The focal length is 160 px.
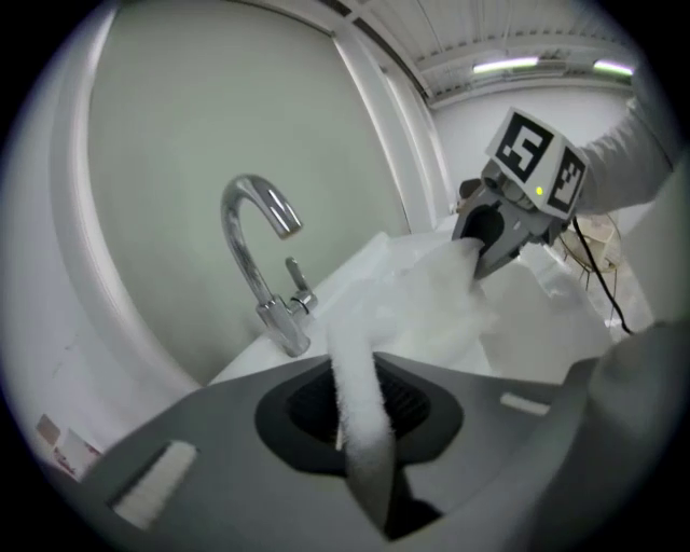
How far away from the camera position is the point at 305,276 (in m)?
0.533

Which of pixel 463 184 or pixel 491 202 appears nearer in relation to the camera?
pixel 491 202

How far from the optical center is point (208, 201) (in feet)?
1.025

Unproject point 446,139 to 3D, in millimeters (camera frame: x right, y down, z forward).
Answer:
(2216, -3007, 2682)

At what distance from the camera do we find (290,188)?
49.1cm

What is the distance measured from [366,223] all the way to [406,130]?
0.910 meters

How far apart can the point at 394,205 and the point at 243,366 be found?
46.73 inches

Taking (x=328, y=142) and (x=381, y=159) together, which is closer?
(x=328, y=142)

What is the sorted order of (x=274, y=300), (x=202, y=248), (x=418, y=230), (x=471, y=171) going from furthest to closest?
(x=471, y=171)
(x=418, y=230)
(x=202, y=248)
(x=274, y=300)

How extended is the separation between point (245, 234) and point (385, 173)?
1026 mm

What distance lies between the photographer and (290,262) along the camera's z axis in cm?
28.4

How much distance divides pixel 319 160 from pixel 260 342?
673 mm

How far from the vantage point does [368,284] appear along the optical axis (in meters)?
0.416

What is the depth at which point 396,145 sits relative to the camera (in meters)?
1.000

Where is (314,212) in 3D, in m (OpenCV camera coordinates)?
(-0.124, -0.221, 0.567)

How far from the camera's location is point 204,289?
0.312m

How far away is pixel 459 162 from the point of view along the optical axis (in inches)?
110.65

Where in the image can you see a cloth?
(414, 295)
